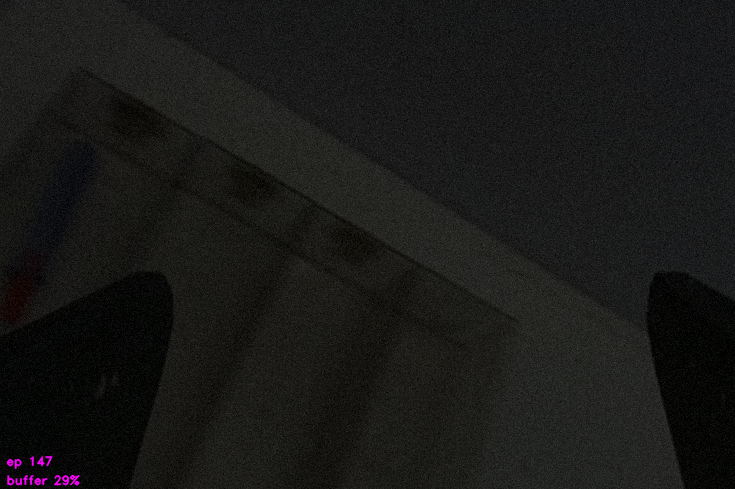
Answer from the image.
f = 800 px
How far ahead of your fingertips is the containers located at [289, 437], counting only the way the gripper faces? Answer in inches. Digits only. 4.6
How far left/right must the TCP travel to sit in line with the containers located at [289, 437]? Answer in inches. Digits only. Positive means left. 3.3
